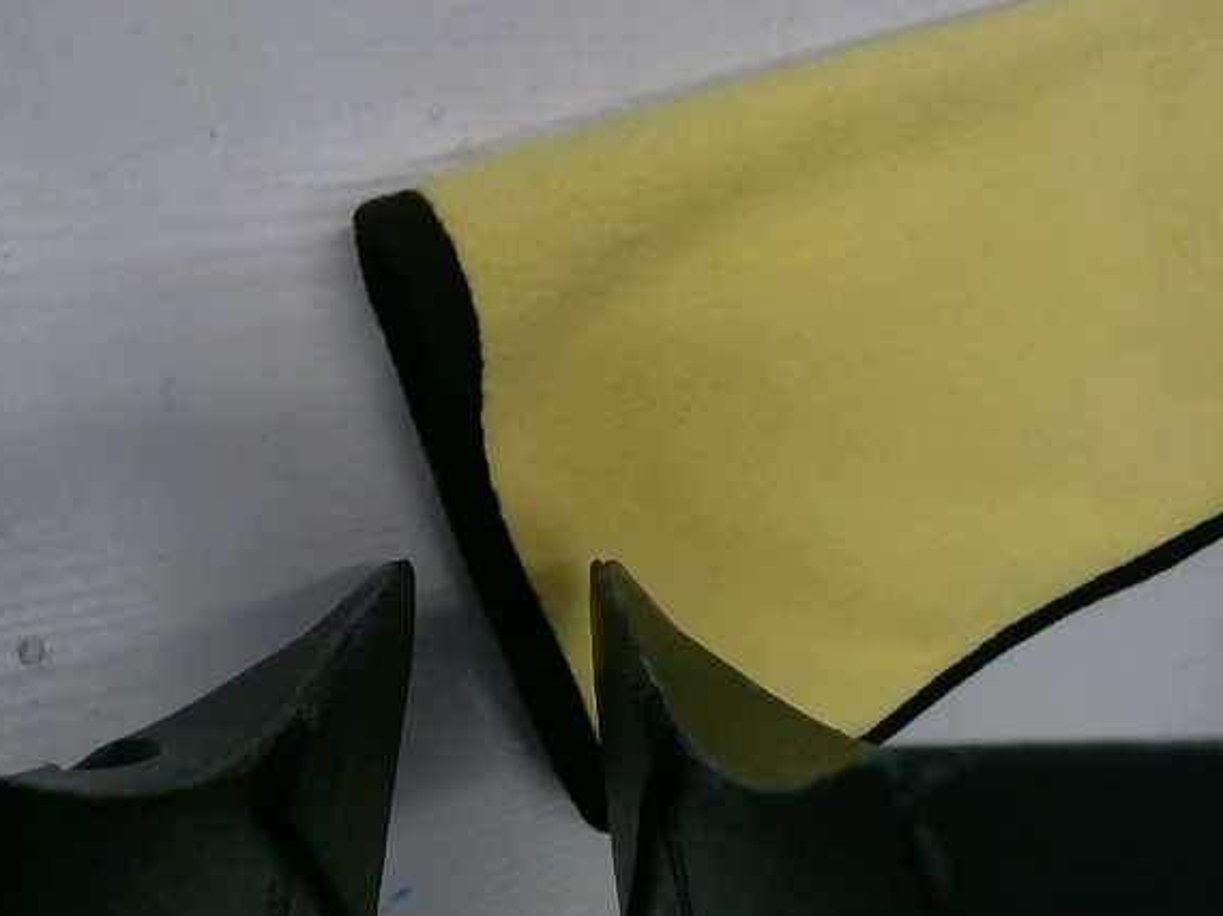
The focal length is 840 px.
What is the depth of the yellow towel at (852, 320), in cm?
19.8
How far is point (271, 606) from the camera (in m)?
0.146
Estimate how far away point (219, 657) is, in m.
0.144
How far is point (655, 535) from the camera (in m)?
0.171
